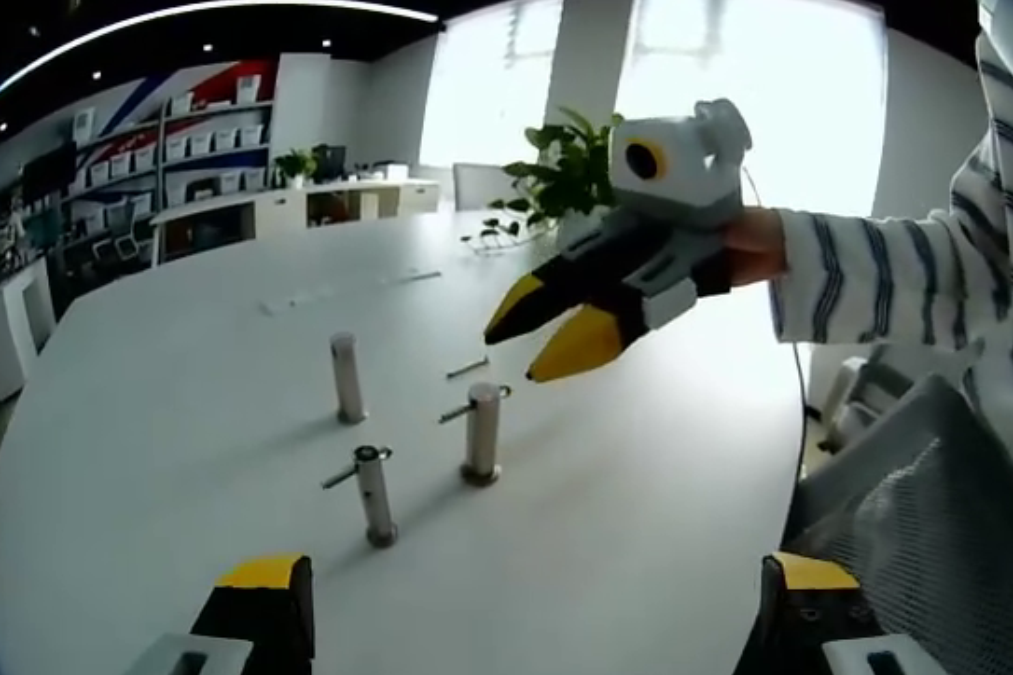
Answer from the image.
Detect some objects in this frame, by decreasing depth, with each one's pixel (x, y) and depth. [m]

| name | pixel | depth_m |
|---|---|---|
| green potted plant | [295, 166] | 2.335 |
| green potted plant | [569, 179] | 0.787 |
| metal cylindrical pin | [351, 409] | 0.276 |
| metal cylindrical pin | [482, 468] | 0.247 |
| metal cylindrical pin | [381, 530] | 0.192 |

